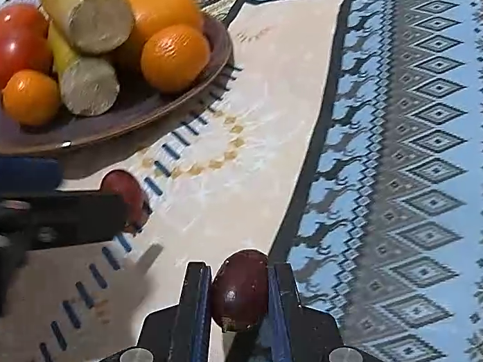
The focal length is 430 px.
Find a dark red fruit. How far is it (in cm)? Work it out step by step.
Pixel: (240, 290)
Edge pixels: (240, 251), (240, 332)
Apparent size = 332 - 251 = 81 px
Real size: about 2.4 cm
Distance = focal length * real size / apparent size = 430 * 2.4 / 81 = 12.7 cm
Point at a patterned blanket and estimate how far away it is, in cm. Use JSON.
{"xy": [413, 145], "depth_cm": 17.0}
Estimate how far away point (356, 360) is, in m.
0.075
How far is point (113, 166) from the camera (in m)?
0.210
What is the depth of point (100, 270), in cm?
17.2
